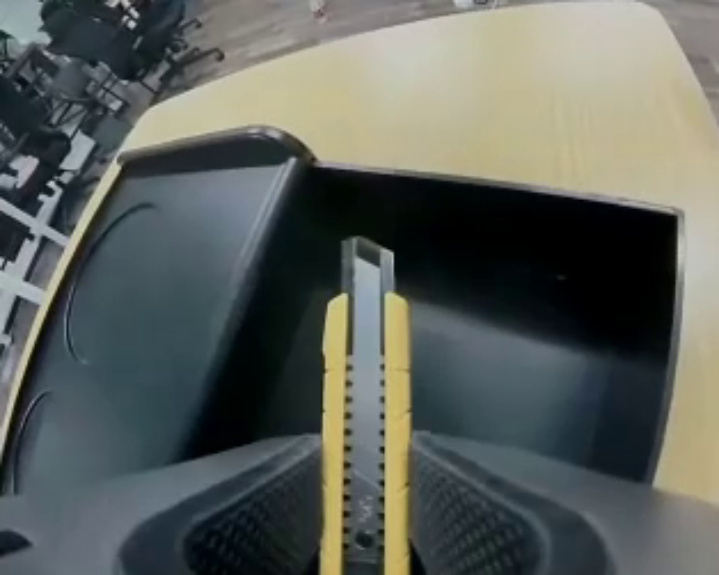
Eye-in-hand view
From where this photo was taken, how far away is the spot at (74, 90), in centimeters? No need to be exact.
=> Approx. 198 centimeters
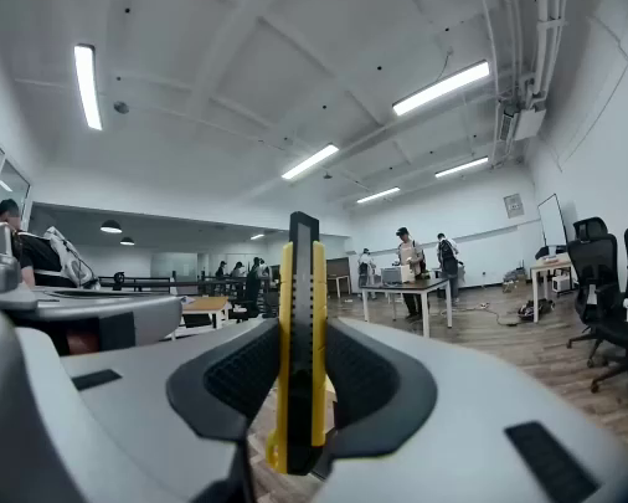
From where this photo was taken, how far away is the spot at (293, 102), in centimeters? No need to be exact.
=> Approx. 238 centimeters
